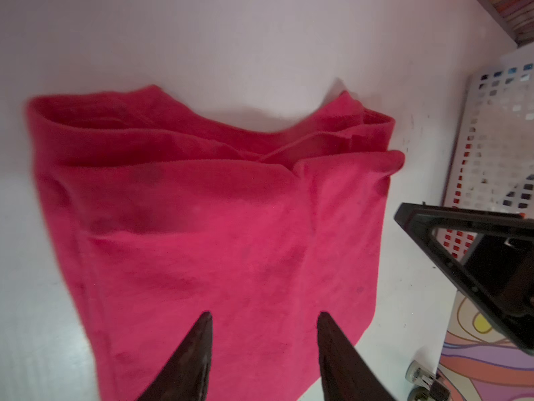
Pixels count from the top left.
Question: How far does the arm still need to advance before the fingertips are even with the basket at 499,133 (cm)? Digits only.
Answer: 22.6

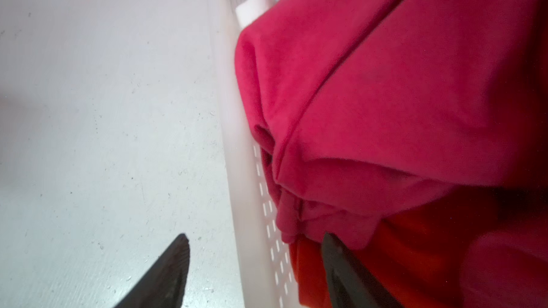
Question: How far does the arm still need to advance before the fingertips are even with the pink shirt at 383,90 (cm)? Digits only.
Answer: 2.1

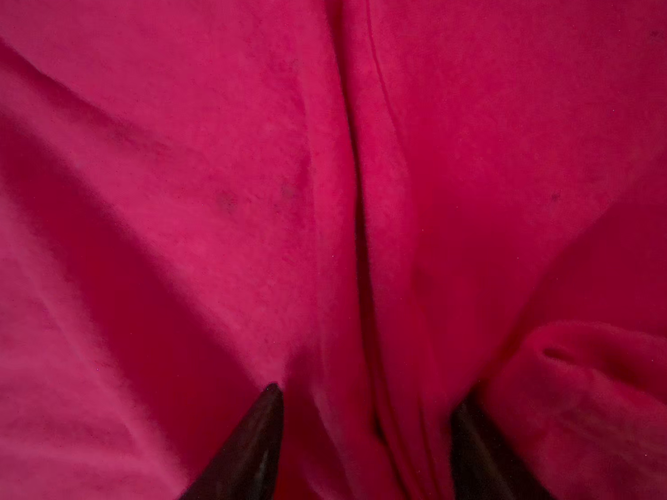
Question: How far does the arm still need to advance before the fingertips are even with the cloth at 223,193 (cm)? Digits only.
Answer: 3.0

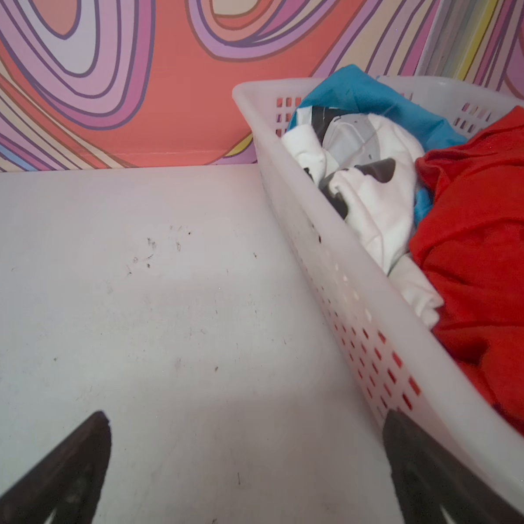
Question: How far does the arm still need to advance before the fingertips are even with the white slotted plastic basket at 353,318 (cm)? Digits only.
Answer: 6.3

